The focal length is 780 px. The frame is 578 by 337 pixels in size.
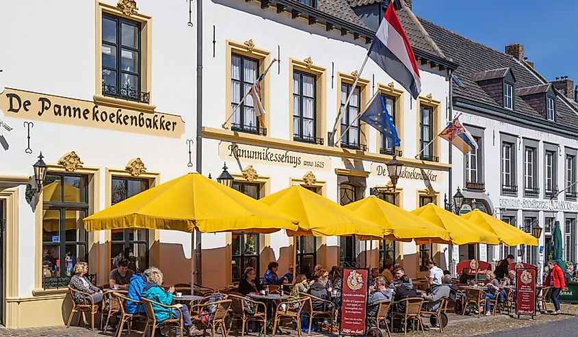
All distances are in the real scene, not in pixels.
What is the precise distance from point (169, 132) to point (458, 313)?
840 cm

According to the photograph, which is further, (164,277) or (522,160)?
(522,160)

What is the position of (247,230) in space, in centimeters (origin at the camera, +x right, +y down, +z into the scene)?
(-80, 121, 1520)

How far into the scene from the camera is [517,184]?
1162 inches

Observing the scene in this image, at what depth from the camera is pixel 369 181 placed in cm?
2173

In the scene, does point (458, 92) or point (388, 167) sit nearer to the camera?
point (388, 167)

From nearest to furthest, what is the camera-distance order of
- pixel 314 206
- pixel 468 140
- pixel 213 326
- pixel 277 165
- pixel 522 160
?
pixel 213 326 < pixel 314 206 < pixel 277 165 < pixel 468 140 < pixel 522 160

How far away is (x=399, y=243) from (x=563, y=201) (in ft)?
43.5

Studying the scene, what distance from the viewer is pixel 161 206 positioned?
12.5 meters

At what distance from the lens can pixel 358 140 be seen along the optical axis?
848 inches

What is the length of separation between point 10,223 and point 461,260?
58.1 ft

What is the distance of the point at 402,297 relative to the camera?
15180 mm

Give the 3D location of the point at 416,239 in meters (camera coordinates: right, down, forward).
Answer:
(3.24, 1.80, 19.61)

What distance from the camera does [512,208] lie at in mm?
29047

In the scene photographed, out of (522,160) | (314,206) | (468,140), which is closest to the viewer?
(314,206)

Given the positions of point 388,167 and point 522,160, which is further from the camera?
point 522,160

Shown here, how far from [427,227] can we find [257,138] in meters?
4.31

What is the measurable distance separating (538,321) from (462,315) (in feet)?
6.08

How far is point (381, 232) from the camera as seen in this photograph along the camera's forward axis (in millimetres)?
15867

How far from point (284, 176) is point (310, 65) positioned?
115 inches

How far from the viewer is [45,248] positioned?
13594 millimetres

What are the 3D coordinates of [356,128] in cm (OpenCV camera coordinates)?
(186, -112, 2147)

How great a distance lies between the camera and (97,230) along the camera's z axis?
12789 mm
